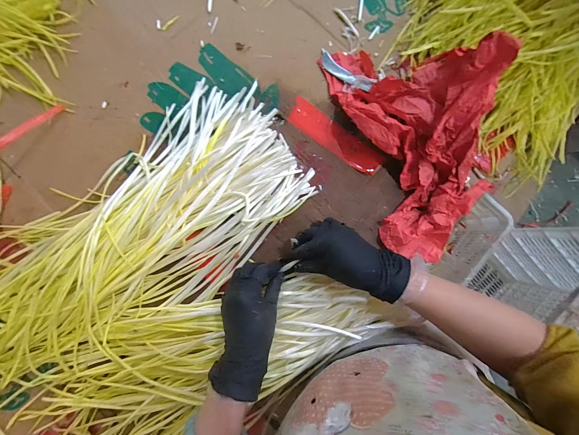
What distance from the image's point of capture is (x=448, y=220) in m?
0.371

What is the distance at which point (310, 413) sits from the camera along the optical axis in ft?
0.836

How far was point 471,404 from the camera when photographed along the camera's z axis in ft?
0.593

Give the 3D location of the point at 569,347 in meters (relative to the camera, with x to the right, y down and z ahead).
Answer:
(0.265, 0.123, 0.244)

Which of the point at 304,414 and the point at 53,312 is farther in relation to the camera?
the point at 53,312

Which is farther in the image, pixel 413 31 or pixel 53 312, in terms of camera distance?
pixel 413 31

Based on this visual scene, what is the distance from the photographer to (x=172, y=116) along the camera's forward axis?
15.04 inches

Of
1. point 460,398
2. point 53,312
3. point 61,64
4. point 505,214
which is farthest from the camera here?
point 505,214

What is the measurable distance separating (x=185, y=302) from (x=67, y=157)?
276 mm

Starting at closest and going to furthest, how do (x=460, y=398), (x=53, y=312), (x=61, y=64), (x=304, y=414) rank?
1. (x=460, y=398)
2. (x=304, y=414)
3. (x=53, y=312)
4. (x=61, y=64)

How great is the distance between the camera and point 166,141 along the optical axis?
0.387 metres

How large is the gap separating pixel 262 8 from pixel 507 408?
0.556 m

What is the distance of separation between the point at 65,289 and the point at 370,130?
1.517ft

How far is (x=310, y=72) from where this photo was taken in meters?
0.415

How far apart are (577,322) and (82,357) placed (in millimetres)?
1028

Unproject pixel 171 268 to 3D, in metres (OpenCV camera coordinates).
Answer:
(-0.172, 0.075, 0.377)

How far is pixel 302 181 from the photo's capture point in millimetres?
383

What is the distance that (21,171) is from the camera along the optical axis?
1.235ft

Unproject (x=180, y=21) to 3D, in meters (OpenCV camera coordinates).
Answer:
(-0.170, -0.306, 0.404)

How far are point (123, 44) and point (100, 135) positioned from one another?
0.145 metres

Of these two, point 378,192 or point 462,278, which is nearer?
point 378,192

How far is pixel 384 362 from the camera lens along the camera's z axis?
27.3 cm

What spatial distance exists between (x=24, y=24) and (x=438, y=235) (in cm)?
66.9
